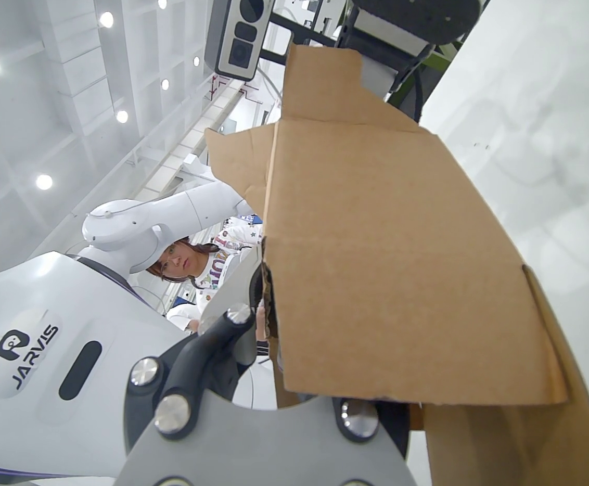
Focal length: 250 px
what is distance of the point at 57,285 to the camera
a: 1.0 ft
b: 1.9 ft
a
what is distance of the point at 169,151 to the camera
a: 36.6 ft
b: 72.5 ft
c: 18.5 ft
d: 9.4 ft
c
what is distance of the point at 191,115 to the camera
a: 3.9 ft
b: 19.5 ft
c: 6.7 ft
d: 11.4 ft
b
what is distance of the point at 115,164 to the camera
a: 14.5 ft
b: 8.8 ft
a
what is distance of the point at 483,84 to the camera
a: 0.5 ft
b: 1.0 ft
b
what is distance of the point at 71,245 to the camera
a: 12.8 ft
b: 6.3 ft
a
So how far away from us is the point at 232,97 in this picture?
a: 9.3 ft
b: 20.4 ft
b
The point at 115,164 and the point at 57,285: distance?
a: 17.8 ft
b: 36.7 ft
a
